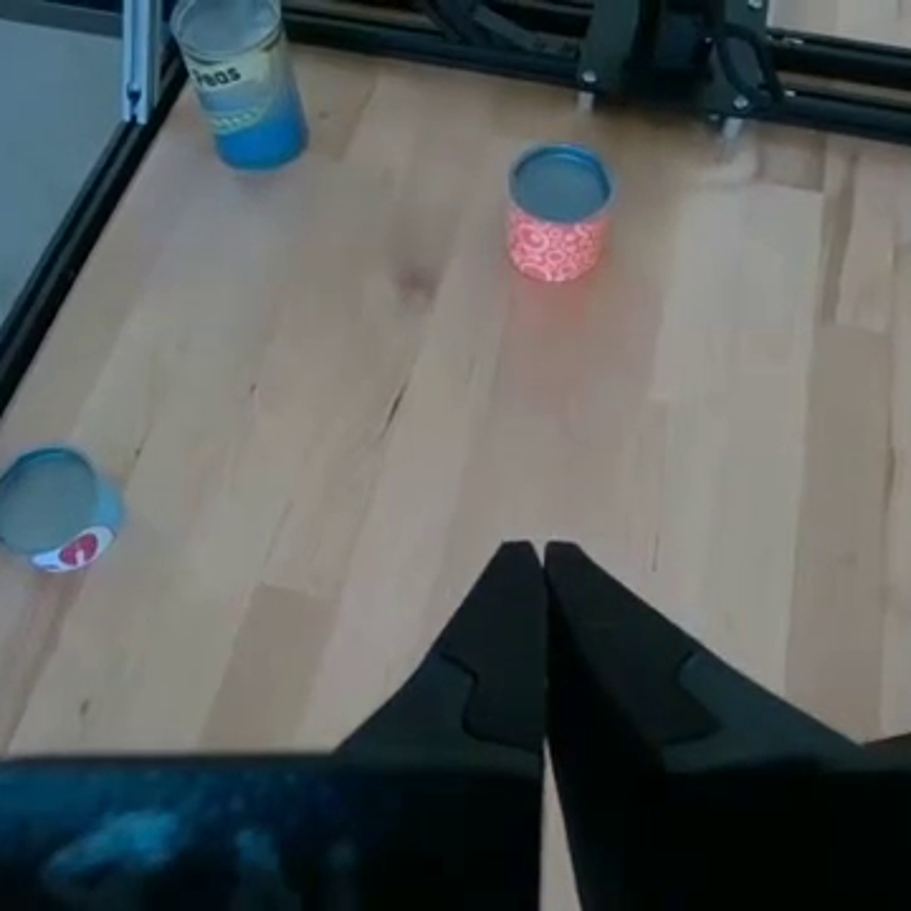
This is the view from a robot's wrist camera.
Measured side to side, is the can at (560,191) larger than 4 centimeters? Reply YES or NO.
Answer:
YES
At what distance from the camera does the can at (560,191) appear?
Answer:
About 49.5 centimeters.
